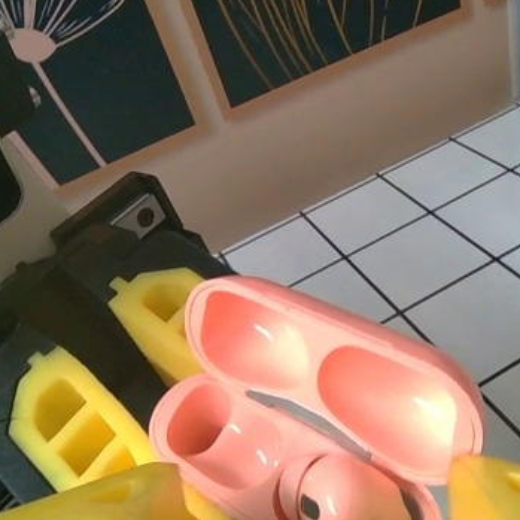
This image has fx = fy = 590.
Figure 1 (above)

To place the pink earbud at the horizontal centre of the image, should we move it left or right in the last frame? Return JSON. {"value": "left"}
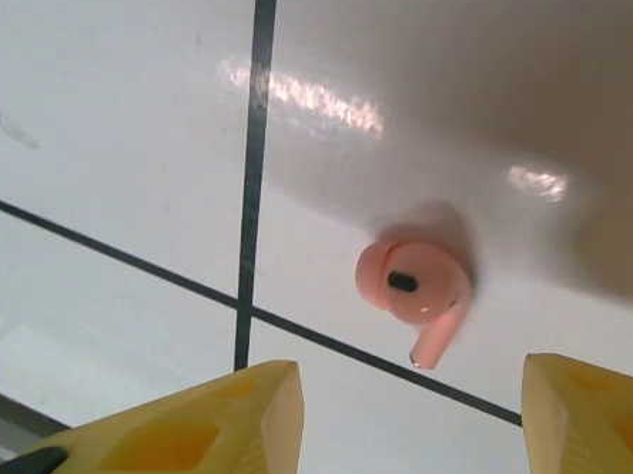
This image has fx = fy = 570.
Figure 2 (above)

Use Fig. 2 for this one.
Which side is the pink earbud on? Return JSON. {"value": "right"}
